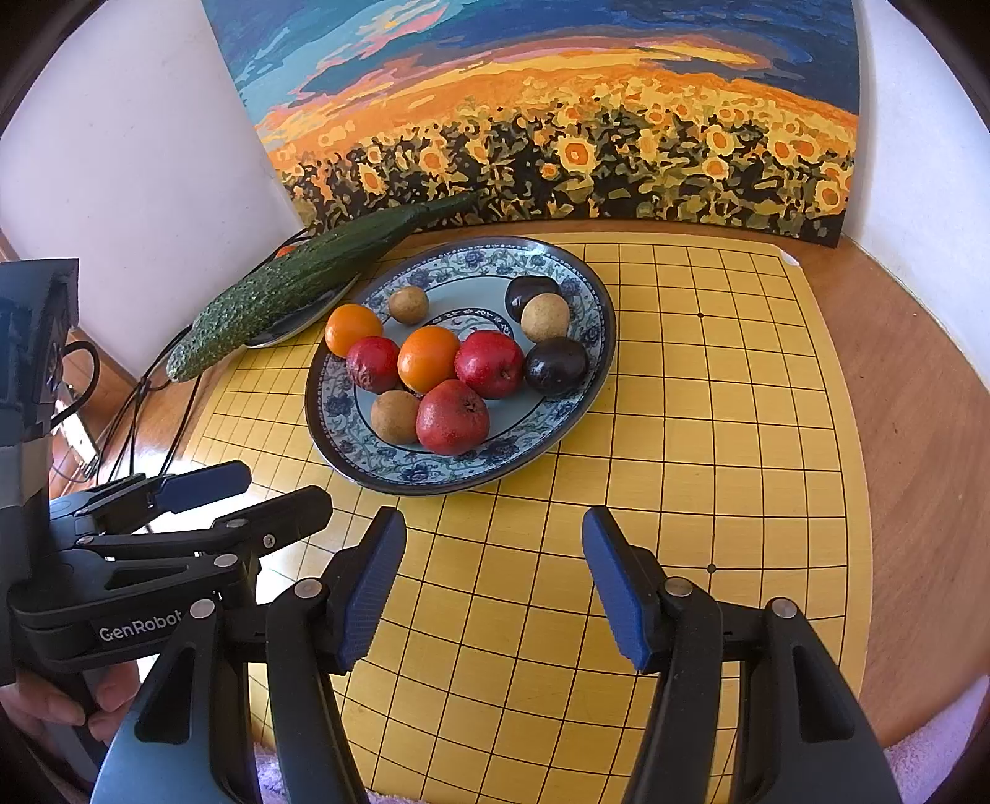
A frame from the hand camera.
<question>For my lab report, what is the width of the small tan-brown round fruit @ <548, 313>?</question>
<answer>2.3 centimetres</answer>
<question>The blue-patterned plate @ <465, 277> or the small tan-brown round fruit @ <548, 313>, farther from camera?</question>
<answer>the blue-patterned plate</answer>
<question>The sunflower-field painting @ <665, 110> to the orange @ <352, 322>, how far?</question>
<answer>24.4 centimetres</answer>
